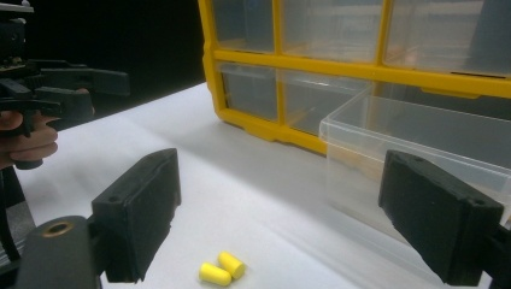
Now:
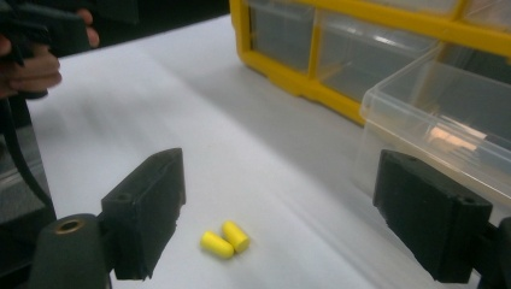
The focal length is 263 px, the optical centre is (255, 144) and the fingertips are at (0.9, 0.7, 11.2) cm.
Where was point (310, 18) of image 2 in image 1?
[272, 76]
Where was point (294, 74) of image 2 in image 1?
[266, 122]
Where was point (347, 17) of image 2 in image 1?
[302, 72]
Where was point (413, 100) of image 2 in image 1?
[365, 126]
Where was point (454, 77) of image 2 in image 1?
[395, 108]
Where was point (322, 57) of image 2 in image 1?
[288, 106]
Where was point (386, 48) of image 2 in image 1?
[335, 91]
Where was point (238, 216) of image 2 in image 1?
[232, 247]
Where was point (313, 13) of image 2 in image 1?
[275, 72]
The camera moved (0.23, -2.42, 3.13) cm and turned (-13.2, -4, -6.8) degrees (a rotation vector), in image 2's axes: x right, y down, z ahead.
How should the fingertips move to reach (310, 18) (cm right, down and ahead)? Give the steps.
Match in image 1: (272, 76)
Lens distortion: small
Without the rotation = (272, 76) rotated by (13.2, 4, 6.8) degrees = (306, 9)
Parallax in y = 9 - 18 = -9 px, too small to triangulate
Estimated depth: about 26.9 cm
Right of the camera = (x - centre x) * depth / focal length = (310 - 255) * 26.9 / 263 = 5.6 cm
Down from the camera = (y - centre y) * depth / focal length = (18 - 144) * 26.9 / 263 = -12.9 cm
Offset = (right, down, depth) - fingertips = (5.6, -12.9, 26.9) - (0.9, 0.7, 11.2) = (4.7, -13.6, 15.7) cm
Between the fingers? no
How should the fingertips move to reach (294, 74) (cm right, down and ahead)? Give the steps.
Match in image 1: (266, 122)
Lens distortion: small, but the point shifts too little to triangulate reliably
Estimated depth: about 33.3 cm
Right of the camera = (x - centre x) * depth / focal length = (294 - 255) * 33.3 / 263 = 4.9 cm
Down from the camera = (y - centre y) * depth / focal length = (74 - 144) * 33.3 / 263 = -8.9 cm
Offset = (right, down, depth) - fingertips = (4.9, -8.9, 33.3) - (0.9, 0.7, 11.2) = (4.0, -9.6, 22.1) cm
Between the fingers? no
